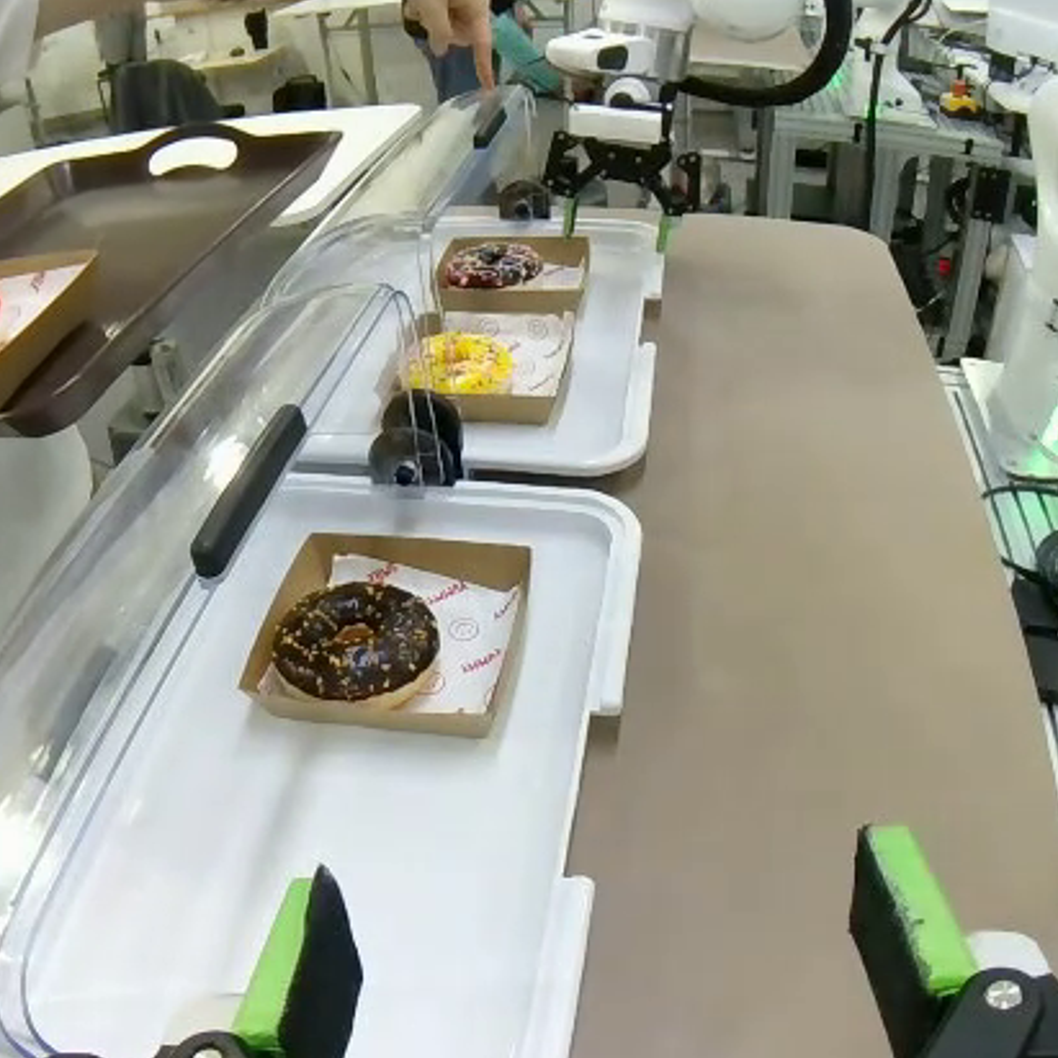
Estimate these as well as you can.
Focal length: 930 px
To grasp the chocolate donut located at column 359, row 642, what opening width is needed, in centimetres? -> 9 centimetres.
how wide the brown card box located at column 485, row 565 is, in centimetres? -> 15 centimetres.
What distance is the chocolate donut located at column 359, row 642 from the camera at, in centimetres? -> 51 centimetres.
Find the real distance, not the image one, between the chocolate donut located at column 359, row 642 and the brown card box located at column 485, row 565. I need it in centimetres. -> 10 centimetres.
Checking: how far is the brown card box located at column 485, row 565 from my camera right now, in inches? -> 22 inches.
